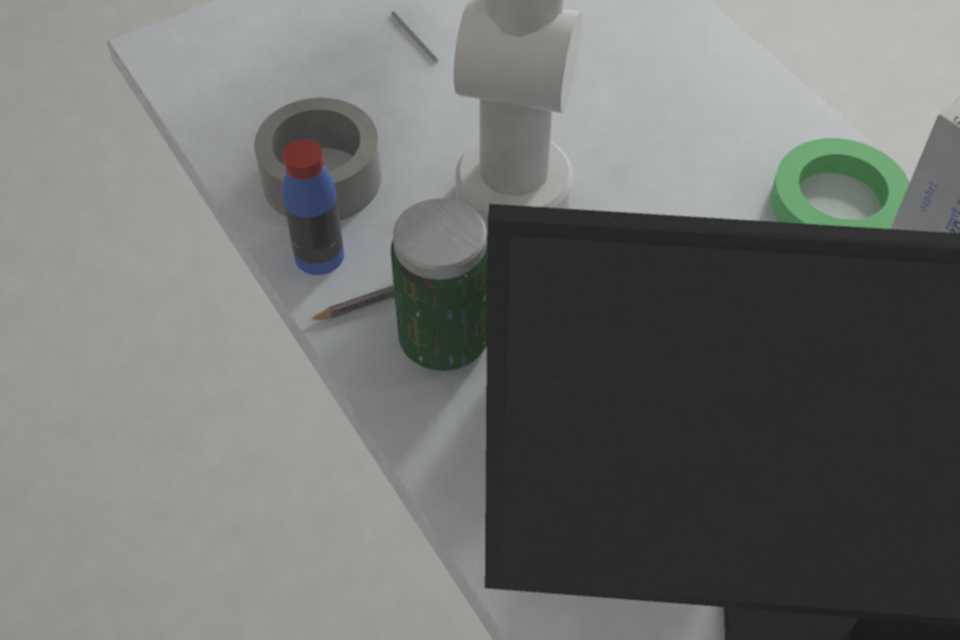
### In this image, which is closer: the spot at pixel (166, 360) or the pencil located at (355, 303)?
The pencil located at (355, 303) is the nearer one.

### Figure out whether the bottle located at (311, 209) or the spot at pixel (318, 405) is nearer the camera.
The closer one is the bottle located at (311, 209).

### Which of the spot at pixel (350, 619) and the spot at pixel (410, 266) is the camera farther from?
The spot at pixel (350, 619) is further away.

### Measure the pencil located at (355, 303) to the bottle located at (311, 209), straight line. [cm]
About 9 cm, straight-line.

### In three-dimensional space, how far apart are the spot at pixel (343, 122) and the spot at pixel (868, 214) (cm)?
Approximately 46 cm.

